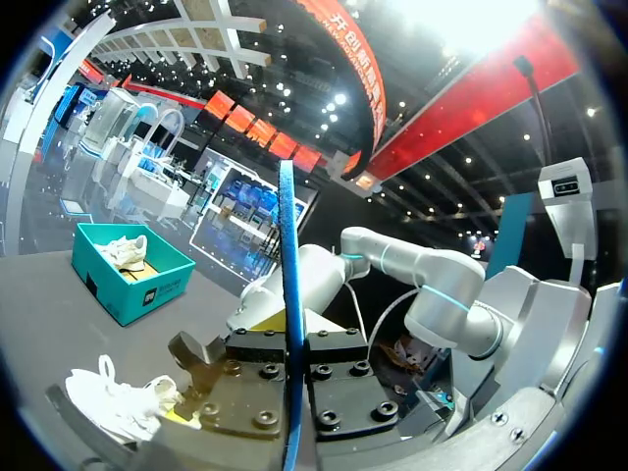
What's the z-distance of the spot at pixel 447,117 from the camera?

Looks like 317.0 cm.

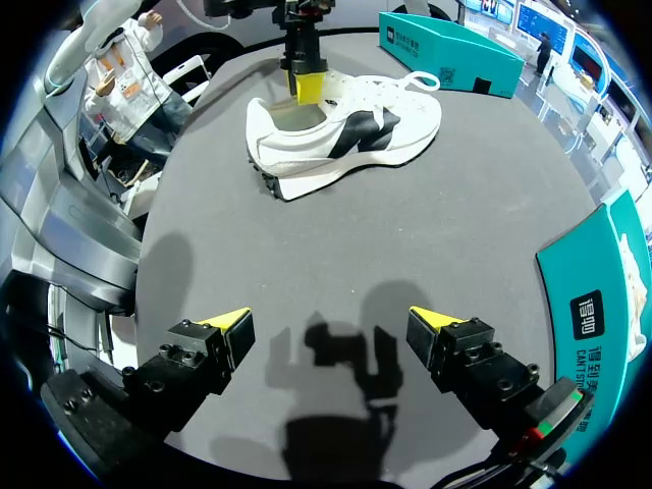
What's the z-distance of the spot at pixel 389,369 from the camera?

Looks like 17.8 cm.

